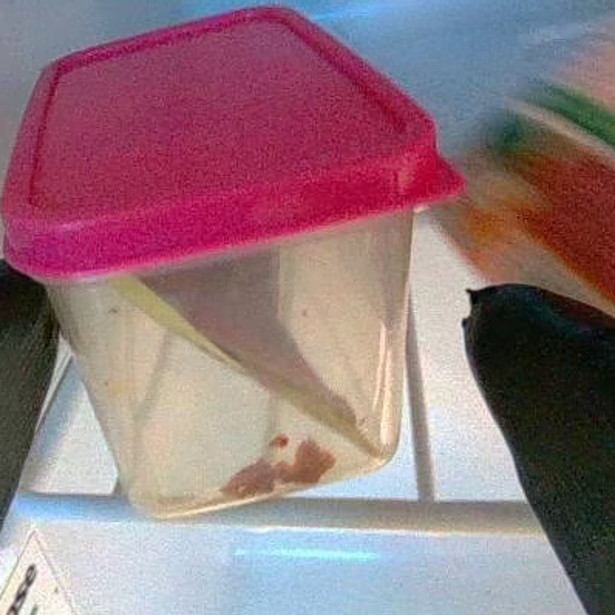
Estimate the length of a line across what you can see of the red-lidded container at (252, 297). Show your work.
True size ~ 10.2 cm
Edges: (185, 25), (300, 486)
Apparent size = sqrt((300 - 185)**2 + (486 - 25)**2) = 475 px
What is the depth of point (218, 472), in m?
0.109
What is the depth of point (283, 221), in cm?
7.6
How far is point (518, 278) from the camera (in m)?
0.110
